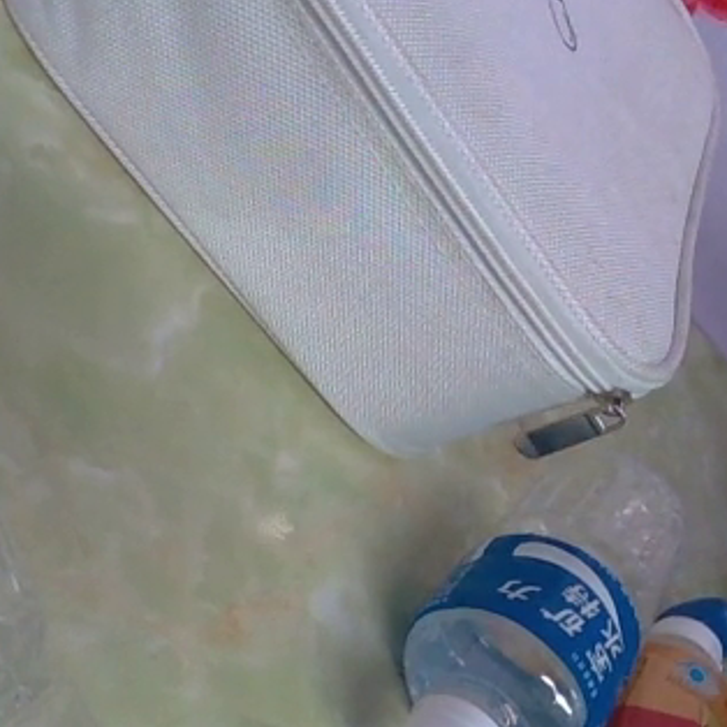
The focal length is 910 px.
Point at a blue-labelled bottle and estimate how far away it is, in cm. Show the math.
Location: (522, 654)
Edges: (455, 575), (613, 710)
Apparent size = √((613 - 455)² + (710 - 575)²) = 208 px
True size ≈ 5.9 cm
Distance = focal length × true size / apparent size = 910 × 5.9 / 208 = 25.8 cm
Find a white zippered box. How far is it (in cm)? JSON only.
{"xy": [417, 105], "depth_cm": 22.6}
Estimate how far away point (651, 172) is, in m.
0.323
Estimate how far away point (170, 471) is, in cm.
25.6
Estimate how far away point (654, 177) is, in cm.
32.3
